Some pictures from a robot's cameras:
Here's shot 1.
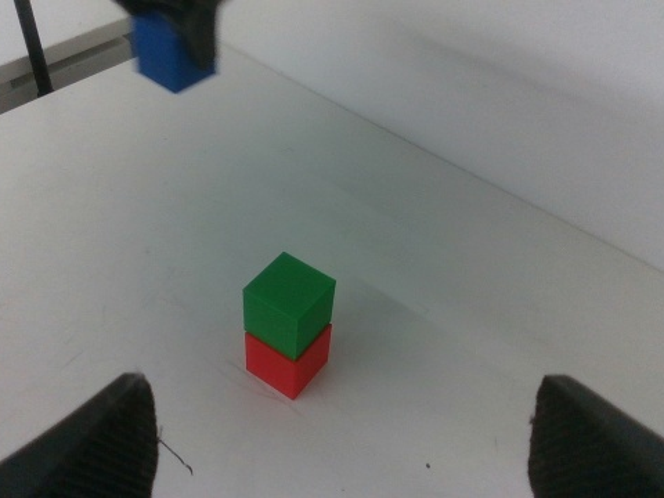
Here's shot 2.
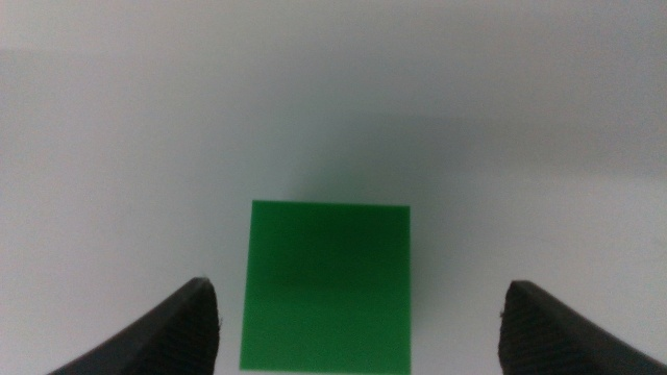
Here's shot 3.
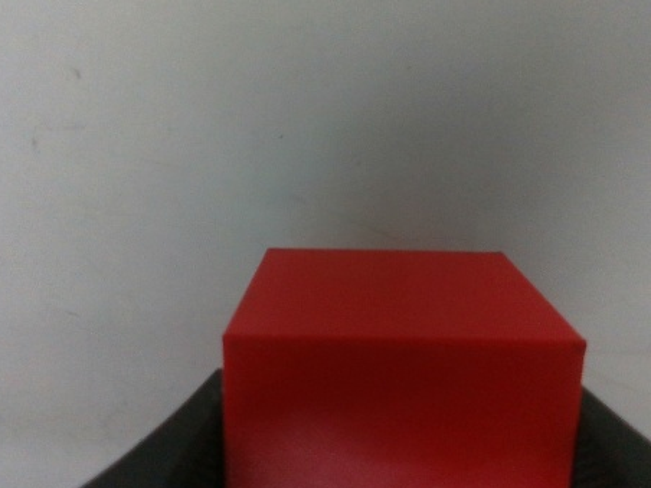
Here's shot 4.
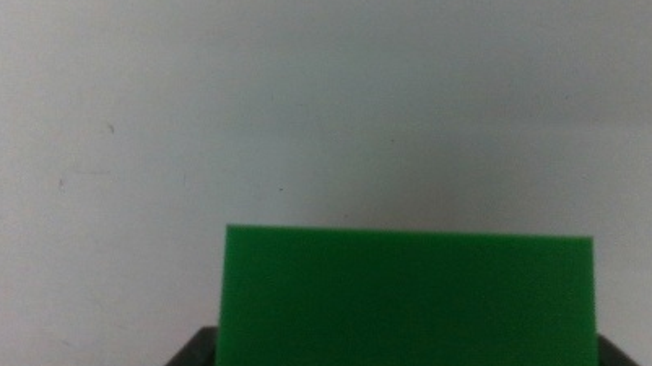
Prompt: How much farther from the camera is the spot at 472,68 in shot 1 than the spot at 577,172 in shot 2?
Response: 48.2 cm

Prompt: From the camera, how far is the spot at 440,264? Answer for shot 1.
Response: Approx. 63.4 cm

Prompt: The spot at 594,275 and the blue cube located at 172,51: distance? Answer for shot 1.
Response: Approx. 45.8 cm

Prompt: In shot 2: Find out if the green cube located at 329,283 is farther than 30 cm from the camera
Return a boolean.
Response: False

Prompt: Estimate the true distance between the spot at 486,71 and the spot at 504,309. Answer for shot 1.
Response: Approx. 25.3 cm

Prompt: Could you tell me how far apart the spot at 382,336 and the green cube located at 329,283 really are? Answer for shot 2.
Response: Approx. 2.2 cm

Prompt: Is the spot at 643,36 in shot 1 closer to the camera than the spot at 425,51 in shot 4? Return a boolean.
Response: False

